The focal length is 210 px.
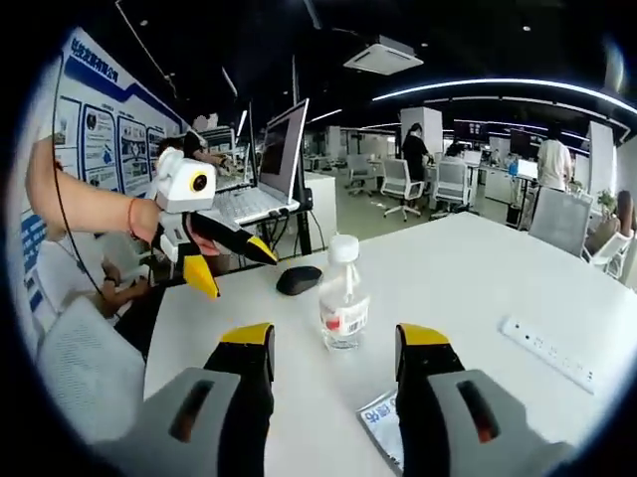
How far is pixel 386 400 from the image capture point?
0.172 meters

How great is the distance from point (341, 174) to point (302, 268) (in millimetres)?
4973

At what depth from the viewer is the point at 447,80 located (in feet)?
9.326

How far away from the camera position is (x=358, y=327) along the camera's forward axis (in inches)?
9.18

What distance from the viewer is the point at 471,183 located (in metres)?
2.748

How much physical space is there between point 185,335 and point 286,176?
1.319 ft

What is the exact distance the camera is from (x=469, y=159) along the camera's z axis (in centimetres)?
266.9

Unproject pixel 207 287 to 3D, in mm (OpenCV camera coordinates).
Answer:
(-112, 51, 162)

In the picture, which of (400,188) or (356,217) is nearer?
(400,188)

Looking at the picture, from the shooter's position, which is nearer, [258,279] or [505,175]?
[258,279]

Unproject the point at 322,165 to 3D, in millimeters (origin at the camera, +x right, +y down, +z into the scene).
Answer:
(-206, -1715, 5204)

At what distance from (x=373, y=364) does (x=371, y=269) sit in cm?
25.1

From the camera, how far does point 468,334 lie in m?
0.260

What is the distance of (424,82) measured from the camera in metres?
3.229

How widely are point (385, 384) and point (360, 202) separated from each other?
148.89 inches

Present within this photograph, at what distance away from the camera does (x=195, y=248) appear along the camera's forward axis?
0.595 feet

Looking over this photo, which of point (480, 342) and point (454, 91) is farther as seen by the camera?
point (454, 91)

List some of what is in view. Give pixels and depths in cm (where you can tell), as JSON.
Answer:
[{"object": "laptop", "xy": [273, 164], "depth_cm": 56.6}, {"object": "black mouse", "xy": [299, 281], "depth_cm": 40.2}, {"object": "table", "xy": [479, 268], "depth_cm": 42.7}, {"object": "bottle", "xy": [344, 304], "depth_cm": 21.2}, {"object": "white power strip", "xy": [551, 352]}]
